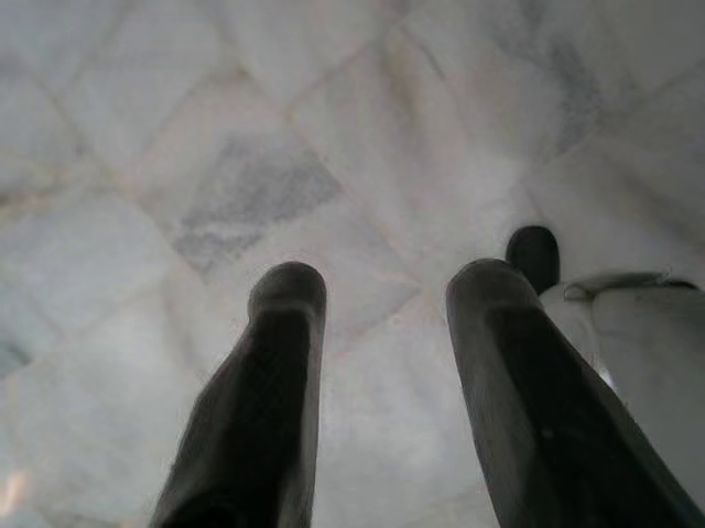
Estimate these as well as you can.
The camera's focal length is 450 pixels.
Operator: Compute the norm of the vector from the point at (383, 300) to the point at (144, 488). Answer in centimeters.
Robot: 46.6 cm
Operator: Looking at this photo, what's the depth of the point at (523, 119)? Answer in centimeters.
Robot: 58.2 cm
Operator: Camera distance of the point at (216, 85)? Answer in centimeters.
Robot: 62.4 cm
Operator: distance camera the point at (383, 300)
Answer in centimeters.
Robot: 62.0 cm
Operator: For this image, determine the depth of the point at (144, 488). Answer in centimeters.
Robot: 68.7 cm
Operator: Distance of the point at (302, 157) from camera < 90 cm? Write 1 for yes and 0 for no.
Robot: 1
